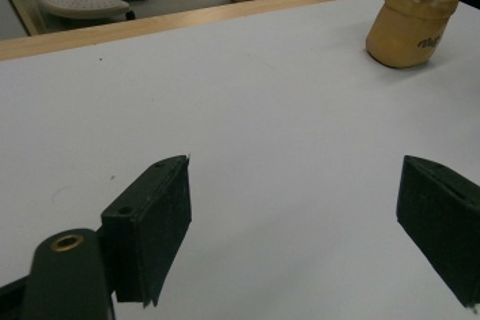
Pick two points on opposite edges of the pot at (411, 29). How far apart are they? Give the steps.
True size: about 7.6 cm
Edges: (381, 8), (441, 38)
Size in the image = sqrt((441 - 381)^2 + (38 - 8)^2) = 67 px
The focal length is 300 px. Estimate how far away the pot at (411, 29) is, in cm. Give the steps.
Depth = focal length * true size / size in the image = 300 * 7.6 / 67 = 34.0 cm
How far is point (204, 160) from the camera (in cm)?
23.5
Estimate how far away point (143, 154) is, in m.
0.235
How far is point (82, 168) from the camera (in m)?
0.222
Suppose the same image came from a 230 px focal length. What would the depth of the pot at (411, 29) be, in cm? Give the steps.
Depth = focal length * true size / size in the image = 230 * 7.6 / 67 = 26.1 cm
